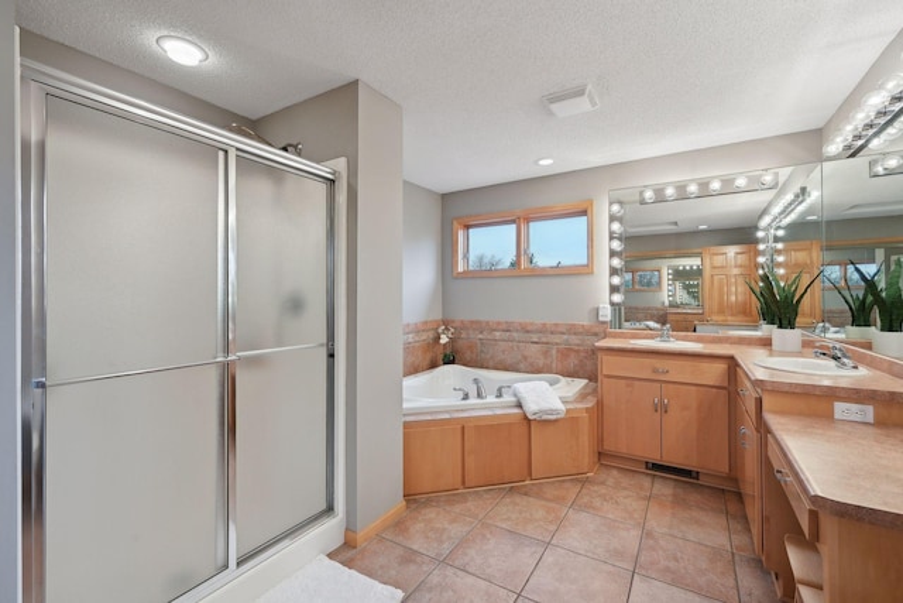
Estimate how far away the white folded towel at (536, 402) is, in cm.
262.8
